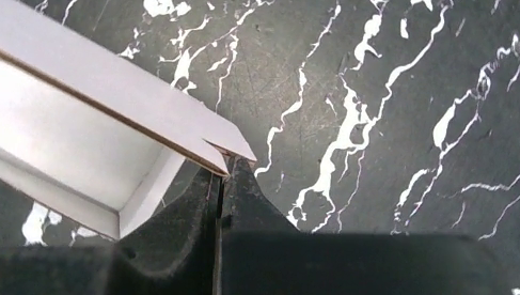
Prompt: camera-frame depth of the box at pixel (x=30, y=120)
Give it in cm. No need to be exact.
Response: 24cm

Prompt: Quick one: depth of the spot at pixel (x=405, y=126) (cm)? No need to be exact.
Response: 28cm

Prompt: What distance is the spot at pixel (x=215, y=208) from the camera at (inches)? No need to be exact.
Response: 4in

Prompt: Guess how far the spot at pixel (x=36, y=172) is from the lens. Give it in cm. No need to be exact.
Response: 25cm

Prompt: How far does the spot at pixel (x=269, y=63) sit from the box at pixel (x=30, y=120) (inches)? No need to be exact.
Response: 5in

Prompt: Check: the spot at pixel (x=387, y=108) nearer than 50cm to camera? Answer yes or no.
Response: yes

